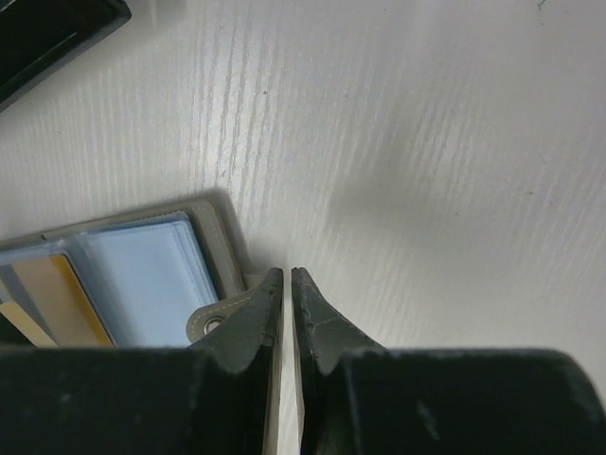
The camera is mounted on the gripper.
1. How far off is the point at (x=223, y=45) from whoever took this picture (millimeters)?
That's 159 millimeters.
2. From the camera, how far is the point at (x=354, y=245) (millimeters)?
The camera is 184 millimeters from the point at (x=354, y=245).
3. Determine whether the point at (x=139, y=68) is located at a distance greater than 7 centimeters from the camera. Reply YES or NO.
YES
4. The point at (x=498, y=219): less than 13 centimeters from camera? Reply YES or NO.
NO
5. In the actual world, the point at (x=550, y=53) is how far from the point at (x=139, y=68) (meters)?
The distance is about 0.156 meters.
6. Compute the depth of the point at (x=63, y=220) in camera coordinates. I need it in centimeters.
20.6 centimeters or so.
